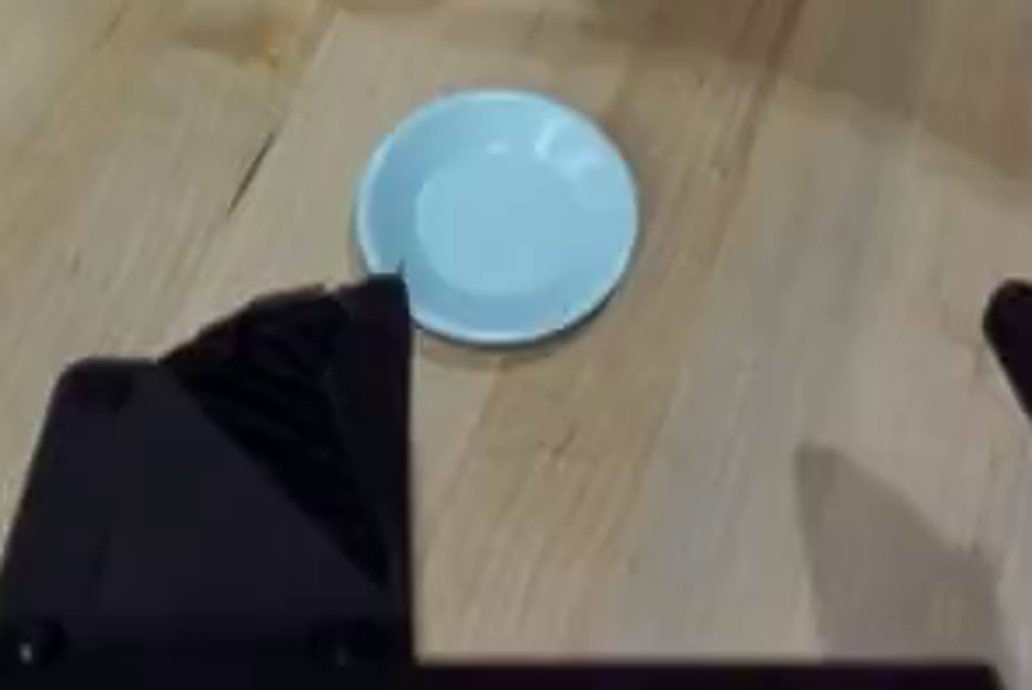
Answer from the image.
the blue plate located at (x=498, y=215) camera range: 365mm
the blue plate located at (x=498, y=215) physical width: 77mm
